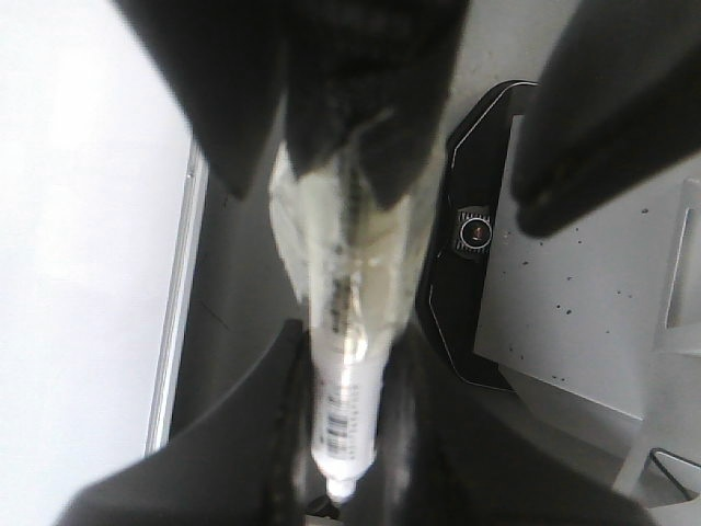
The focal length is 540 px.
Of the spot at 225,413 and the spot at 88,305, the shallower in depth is the spot at 225,413.
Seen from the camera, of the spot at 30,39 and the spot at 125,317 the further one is the spot at 125,317.
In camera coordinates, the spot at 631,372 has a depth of 50.5 cm.
